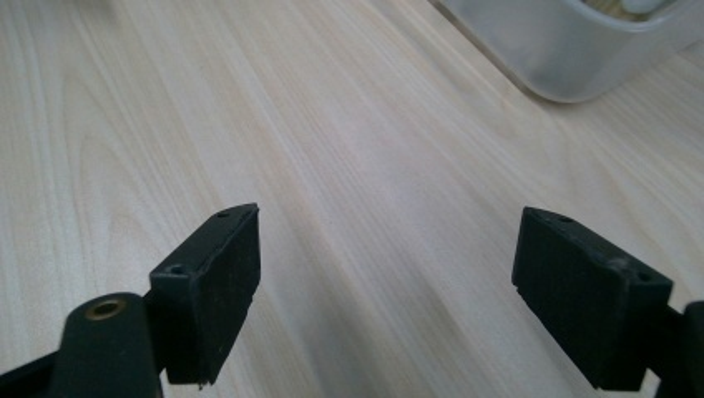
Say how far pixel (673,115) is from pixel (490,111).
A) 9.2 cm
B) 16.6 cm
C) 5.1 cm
A)
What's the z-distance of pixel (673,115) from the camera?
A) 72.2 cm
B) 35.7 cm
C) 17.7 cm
C)
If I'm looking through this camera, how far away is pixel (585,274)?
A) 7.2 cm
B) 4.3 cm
A)
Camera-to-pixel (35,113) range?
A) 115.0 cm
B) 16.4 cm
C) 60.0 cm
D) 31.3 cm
B)
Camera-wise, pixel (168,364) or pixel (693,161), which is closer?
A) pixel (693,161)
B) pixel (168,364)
B)
